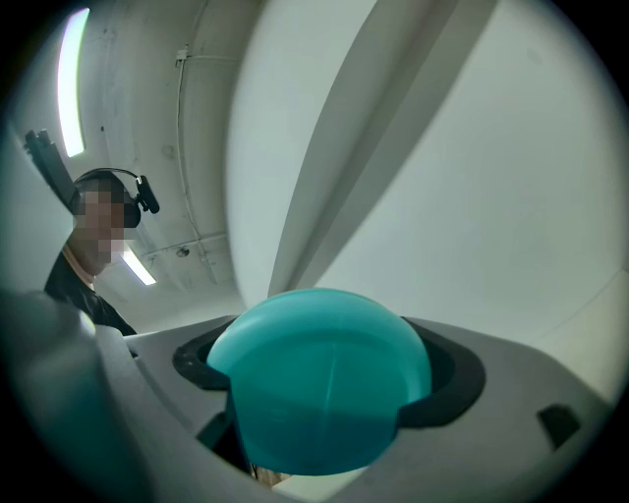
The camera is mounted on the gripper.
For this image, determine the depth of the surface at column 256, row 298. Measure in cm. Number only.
128.8
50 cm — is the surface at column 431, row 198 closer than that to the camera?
yes
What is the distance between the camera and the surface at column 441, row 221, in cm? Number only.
27.1
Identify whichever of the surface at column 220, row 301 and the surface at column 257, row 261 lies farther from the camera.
surface at column 220, row 301
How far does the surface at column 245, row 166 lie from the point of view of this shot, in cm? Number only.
70.9
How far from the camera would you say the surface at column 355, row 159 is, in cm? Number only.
40.2
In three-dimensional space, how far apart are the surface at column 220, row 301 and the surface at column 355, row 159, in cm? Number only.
370.7
